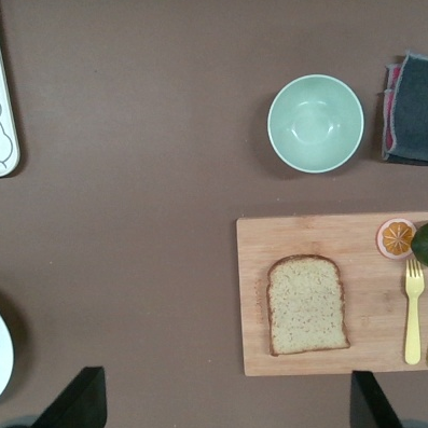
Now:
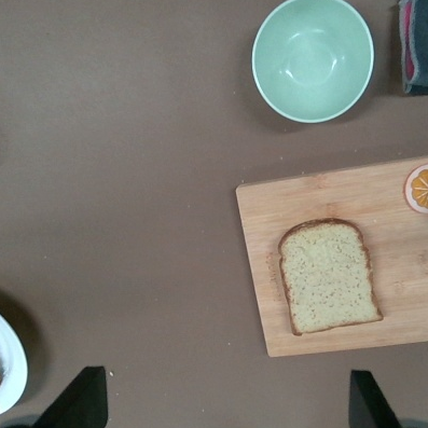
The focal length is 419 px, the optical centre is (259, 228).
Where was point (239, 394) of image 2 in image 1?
[212, 411]
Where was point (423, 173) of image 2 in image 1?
[392, 224]
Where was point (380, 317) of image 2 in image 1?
[347, 345]
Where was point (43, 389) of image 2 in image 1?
[21, 392]
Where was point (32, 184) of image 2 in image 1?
[53, 195]
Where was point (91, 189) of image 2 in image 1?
[107, 205]
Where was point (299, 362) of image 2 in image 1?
[271, 384]
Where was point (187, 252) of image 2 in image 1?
[184, 272]
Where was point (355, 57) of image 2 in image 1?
[348, 127]
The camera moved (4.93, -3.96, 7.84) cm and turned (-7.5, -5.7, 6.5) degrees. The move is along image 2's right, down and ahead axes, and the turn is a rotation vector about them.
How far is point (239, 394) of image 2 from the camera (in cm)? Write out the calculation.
In image 1: (212, 411)
Lens distortion: small
Without the rotation = (212, 411) rotated by (7.5, 5.7, -6.5) degrees = (272, 350)
Shift in y = 350 - 394 = -44 px
Pixels from centre = 350 - 228 = 122 px
Depth = (focal length × move down - pixels from centre × move ahead) / shift = (419 × (-3.96) - 122 × 7.84) / (-44) = (-1659.24 - 956.48) / (-44) = -2615.72 / (-44) = 59.4 cm
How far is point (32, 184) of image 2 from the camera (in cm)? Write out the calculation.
In image 1: (53, 195)
Lens distortion: small
Without the rotation = (53, 195) rotated by (7.5, 5.7, -6.5) degrees = (94, 162)
Shift in x = 94 - 32 = 62 px
Pixels from centre = 94 - 259 = -165 px
Depth = (focal length × move right - pixels from centre × move ahead) / shift = (419 × 4.93 - (-165) × 7.84) / 62 = (2065.67 - (-1293.6)) / 62 = 3359.27 / 62 = 54.2 cm
